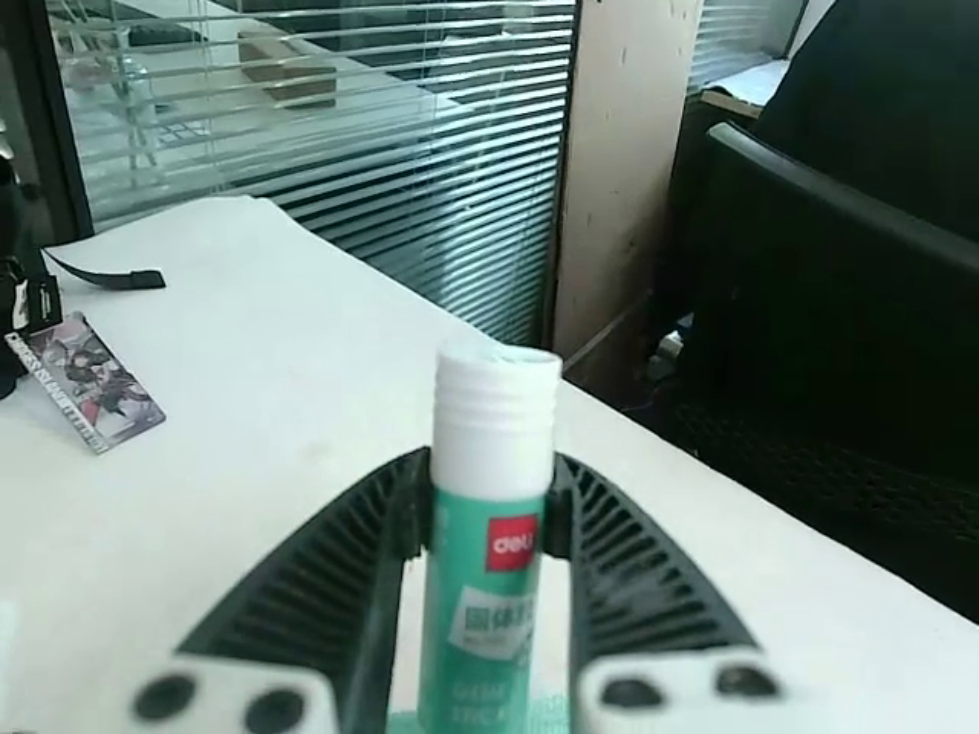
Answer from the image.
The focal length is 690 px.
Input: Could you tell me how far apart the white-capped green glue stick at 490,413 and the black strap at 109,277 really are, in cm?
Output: 53.4 centimetres
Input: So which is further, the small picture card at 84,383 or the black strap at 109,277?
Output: the black strap
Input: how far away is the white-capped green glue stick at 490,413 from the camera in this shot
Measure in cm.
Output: 12.6 centimetres
